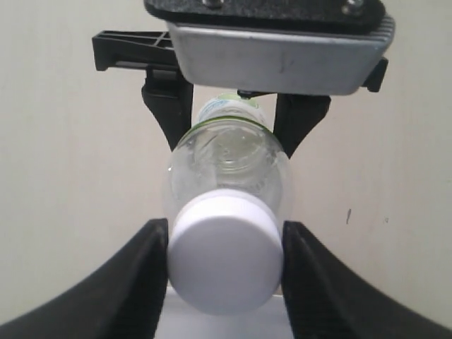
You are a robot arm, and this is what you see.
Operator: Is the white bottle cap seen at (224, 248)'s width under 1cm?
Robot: No.
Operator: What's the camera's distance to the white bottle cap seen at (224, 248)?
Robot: The distance from the camera to the white bottle cap seen at (224, 248) is 4.1in.
